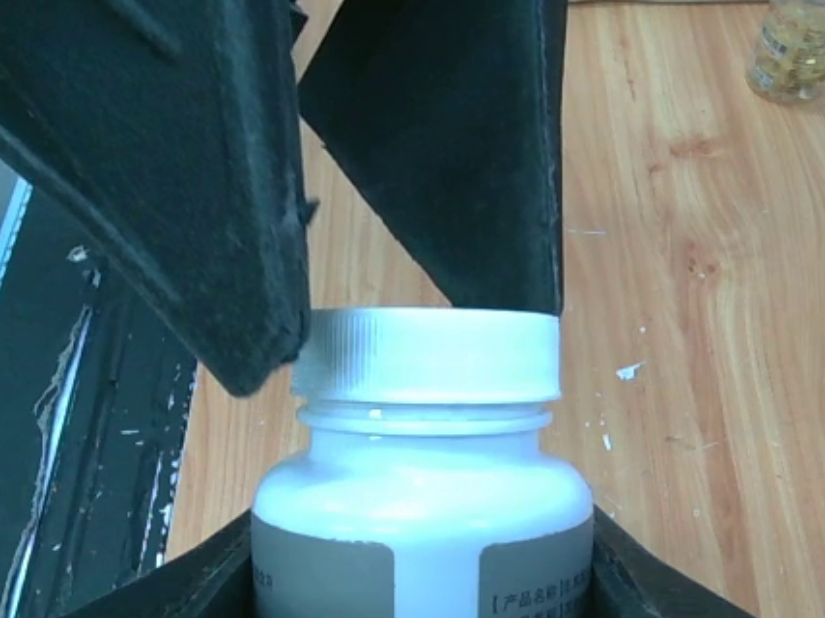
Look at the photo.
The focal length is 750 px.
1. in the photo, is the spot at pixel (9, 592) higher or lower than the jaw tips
lower
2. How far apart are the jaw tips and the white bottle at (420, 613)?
6.0 cm
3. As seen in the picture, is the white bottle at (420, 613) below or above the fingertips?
below
